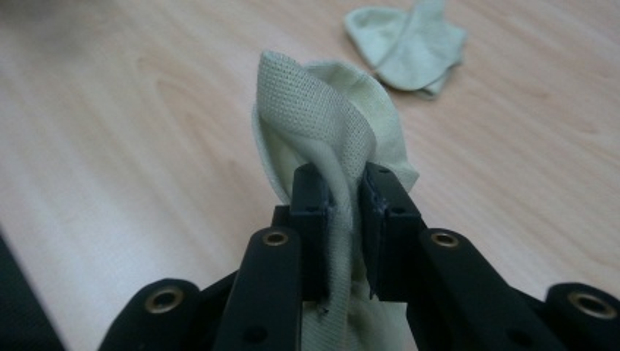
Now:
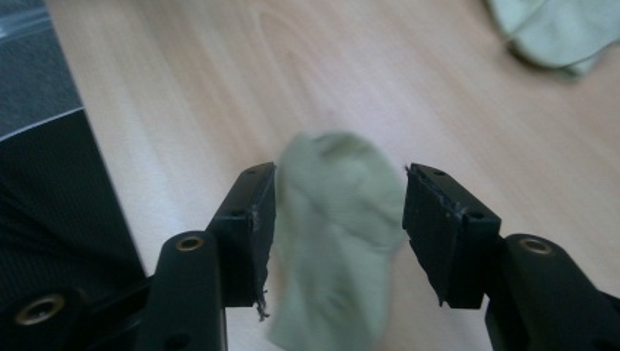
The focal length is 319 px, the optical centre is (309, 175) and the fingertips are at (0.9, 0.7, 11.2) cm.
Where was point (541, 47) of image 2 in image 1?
[400, 75]
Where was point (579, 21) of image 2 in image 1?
[427, 49]
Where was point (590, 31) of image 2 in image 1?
[435, 58]
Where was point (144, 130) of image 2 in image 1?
[53, 214]
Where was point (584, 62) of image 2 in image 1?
[435, 82]
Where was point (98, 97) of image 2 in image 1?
[1, 189]
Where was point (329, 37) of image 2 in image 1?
[223, 93]
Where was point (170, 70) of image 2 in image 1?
[73, 150]
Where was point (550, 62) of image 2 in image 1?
[409, 86]
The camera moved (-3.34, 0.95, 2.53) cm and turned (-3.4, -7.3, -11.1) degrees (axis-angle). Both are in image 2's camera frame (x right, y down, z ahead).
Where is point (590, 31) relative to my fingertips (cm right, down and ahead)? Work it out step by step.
Match in image 1: (435, 58)
Lens distortion: small
Corrected for the turn = (435, 58) rotated by (3.4, 7.3, 11.1) degrees = (513, 61)
Parallax in x = 513 - 590 = -77 px
Pixels from centre = 513 - 309 = 204 px
Depth = (focal length * move right - pixels from centre * move ahead) / parallax = (319 * (-3.34) - 204 * 2.53) / (-77) = (-1065.46 - 516.12) / (-77) = -1581.58 / (-77) = 20.5 cm
Right of the camera ~ 18.2 cm
Down from the camera ~ -9.4 cm
From the fingertips = (right, down, depth) - fingertips = (18.2, -9.4, 20.5) - (0.9, 0.7, 11.2) = (17.3, -10.1, 9.3) cm
If I closed now, would that point be between the fingertips? no
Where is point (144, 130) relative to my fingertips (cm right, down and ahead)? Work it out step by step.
Match in image 1: (53, 214)
Lens distortion: small
Corrected for the turn = (53, 214) rotated by (3.4, 7.3, 11.1) degrees = (113, 151)
Parallax in x = 113 - 144 = -31 px
Pixels from centre = 113 - 309 = -196 px
Depth = (focal length * move right - pixels from centre * move ahead) / parallax = (319 * (-3.34) - (-196) * 2.53) / (-31) = (-1065.46 - (-495.88)) / (-31) = -569.58 / (-31) = 18.4 cm
Right of the camera = (x - centre x) * depth / focal length = (144 - 309) * 18.4 / 319 = -9.5 cm
Down from the camera = (y - centre y) * depth / focal length = (130 - 175) * 18.4 / 319 = -2.6 cm
From the fingertips = (right, down, depth) - fingertips = (-9.5, -2.6, 18.4) - (0.9, 0.7, 11.2) = (-10.4, -3.3, 7.2) cm
If I closed now, would that point be between the fingertips? no
